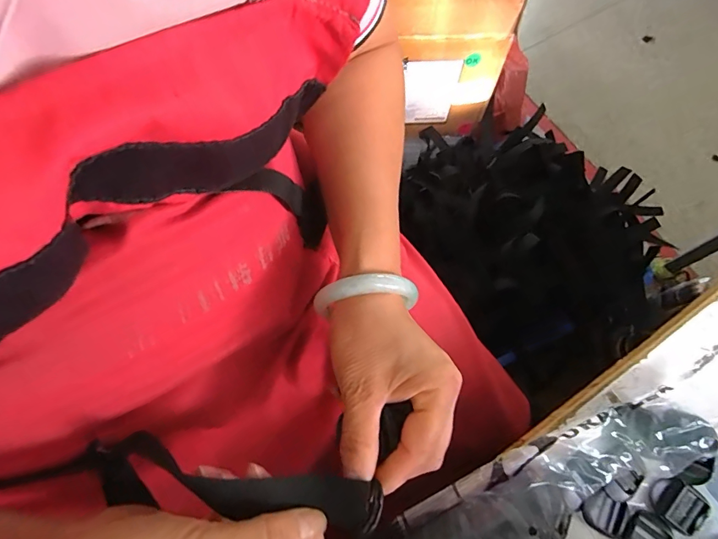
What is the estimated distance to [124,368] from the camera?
0.742 feet

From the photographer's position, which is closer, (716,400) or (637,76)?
(716,400)

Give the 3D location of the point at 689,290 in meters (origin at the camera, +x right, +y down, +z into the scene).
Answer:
(0.608, 0.041, 0.723)

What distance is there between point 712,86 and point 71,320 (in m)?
1.819

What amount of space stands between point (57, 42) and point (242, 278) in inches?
5.69

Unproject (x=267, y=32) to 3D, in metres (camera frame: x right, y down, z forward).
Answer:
(-0.041, -0.108, 0.198)

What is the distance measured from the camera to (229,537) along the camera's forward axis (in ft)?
0.598

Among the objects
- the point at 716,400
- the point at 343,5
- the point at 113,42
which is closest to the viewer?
the point at 113,42

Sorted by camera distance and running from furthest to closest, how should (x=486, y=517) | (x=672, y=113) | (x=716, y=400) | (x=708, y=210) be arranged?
(x=672, y=113)
(x=708, y=210)
(x=716, y=400)
(x=486, y=517)

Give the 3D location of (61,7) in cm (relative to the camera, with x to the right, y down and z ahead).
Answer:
(-9.4, -8.3, 14.1)

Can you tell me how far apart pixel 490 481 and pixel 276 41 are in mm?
299

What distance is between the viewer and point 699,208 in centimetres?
117.3

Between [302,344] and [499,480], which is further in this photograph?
[302,344]

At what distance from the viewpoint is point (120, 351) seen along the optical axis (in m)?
0.224

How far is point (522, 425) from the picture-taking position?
387 mm

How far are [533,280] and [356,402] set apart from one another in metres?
0.574

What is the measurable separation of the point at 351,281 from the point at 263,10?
0.142 m

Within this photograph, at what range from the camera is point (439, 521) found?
0.267 m

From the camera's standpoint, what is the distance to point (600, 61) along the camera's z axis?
1.498 metres

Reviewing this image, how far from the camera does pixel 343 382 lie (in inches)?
9.19

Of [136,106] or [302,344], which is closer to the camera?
[136,106]

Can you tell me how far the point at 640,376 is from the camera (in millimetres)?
319

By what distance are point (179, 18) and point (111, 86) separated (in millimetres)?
35
